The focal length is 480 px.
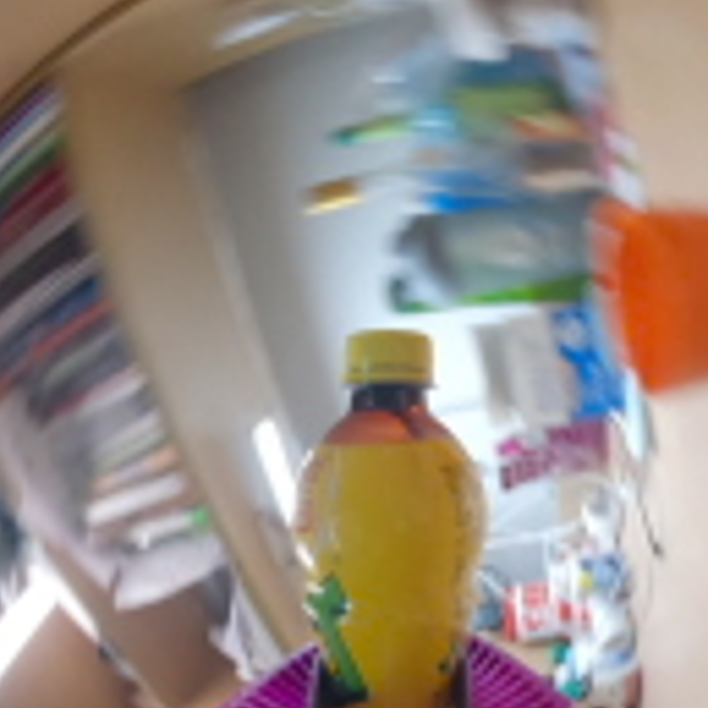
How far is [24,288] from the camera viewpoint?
17.17 inches

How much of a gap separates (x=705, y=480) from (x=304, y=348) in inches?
24.55

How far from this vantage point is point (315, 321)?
2.541ft

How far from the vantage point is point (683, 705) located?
27.2 centimetres

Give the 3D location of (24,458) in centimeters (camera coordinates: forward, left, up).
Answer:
(52.7, 45.2, -11.3)

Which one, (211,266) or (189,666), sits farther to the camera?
(189,666)

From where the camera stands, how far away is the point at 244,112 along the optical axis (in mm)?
678

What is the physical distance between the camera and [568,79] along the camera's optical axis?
14.54 inches

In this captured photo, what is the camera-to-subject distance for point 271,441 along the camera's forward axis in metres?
0.57

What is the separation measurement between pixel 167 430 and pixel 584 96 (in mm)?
511

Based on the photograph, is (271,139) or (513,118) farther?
(271,139)

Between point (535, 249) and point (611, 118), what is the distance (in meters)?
0.15

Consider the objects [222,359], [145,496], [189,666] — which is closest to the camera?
[145,496]

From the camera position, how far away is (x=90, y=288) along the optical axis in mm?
446

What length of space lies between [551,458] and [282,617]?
40.8 centimetres

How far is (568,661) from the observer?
0.54 meters

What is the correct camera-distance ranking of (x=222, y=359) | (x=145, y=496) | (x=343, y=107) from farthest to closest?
1. (x=343, y=107)
2. (x=222, y=359)
3. (x=145, y=496)

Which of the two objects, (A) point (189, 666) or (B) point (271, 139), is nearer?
(B) point (271, 139)

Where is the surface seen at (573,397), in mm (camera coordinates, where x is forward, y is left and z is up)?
(495, -244, -41)

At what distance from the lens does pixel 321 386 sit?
2.653ft

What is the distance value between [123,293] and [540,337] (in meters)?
0.43

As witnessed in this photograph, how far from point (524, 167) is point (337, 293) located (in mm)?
404

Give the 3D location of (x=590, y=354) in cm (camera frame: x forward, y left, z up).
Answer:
(48.8, -25.9, 0.9)
